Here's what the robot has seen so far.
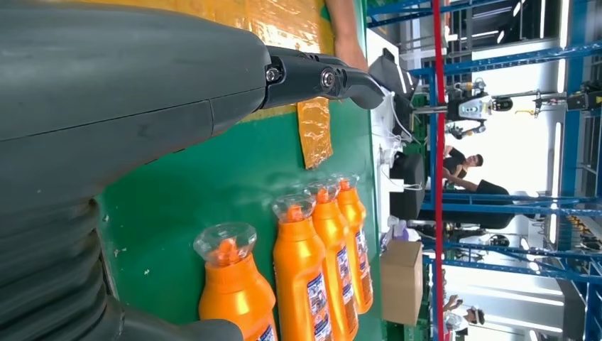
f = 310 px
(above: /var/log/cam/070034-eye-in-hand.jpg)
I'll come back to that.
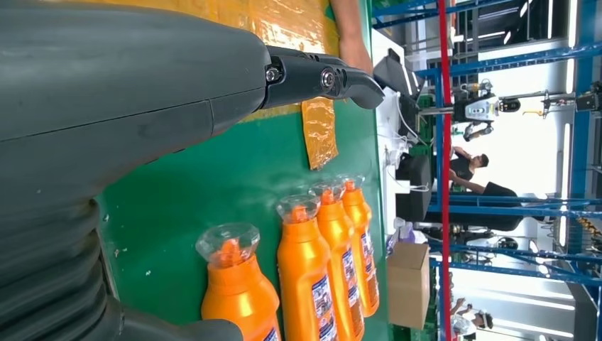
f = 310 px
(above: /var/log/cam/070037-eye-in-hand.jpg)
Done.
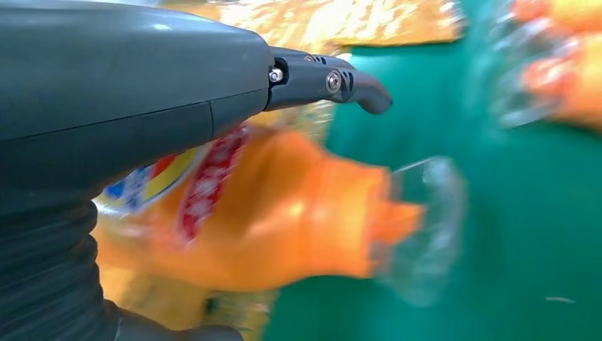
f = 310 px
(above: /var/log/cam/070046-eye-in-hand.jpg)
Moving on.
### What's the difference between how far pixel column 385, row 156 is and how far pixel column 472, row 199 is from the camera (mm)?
33 mm

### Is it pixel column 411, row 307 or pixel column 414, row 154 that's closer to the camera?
pixel column 411, row 307

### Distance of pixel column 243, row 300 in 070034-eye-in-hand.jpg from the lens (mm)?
319 mm

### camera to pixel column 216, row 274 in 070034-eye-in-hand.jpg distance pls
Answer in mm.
316 mm

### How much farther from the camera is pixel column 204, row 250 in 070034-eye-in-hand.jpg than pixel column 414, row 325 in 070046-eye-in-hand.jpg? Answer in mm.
172 mm

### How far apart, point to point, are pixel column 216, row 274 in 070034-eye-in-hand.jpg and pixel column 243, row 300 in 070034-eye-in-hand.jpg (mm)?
39 mm

